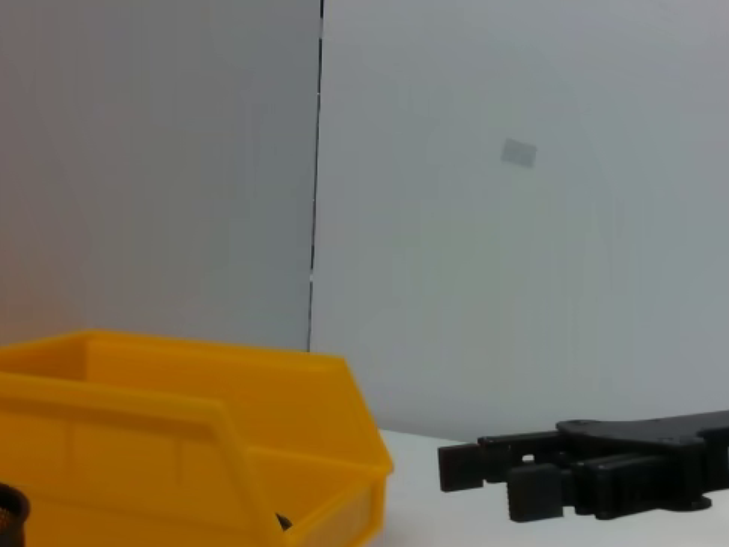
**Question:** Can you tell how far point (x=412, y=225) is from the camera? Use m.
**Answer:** about 0.856 metres

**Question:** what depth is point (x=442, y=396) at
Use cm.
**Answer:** about 85.7 centimetres

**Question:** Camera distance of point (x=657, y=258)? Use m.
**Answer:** about 0.776 metres

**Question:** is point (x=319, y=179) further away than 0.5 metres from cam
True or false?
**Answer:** true

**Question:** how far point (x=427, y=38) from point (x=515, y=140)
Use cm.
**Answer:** about 12.6 centimetres

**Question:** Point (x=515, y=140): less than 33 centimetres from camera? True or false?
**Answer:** false

